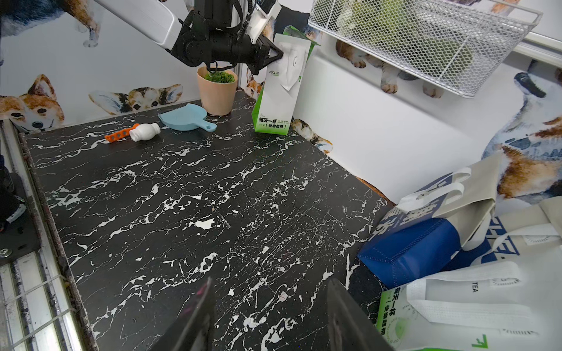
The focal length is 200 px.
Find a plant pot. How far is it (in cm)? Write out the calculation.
Position in the image: (217, 93)
Opposite edges: (199, 89), (234, 94)
Size in the image = √((234 - 199)² + (94 - 89)²) = 35 px
True size ≈ 11.9 cm
Depth = focal length × true size / size in the image = 200 × 11.9 / 35 = 68.0 cm
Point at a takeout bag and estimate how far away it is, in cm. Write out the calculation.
Position in the image: (424, 230)
Opposite edges: (365, 264), (496, 193)
Size in the image = √((496 - 365)² + (264 - 193)²) = 149 px
True size ≈ 25.7 cm
Depth = focal length × true size / size in the image = 200 × 25.7 / 149 = 34.5 cm
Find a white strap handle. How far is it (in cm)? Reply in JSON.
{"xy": [496, 316], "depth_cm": 21.3}
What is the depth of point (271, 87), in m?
0.57
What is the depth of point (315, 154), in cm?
68.8
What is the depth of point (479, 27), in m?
0.32
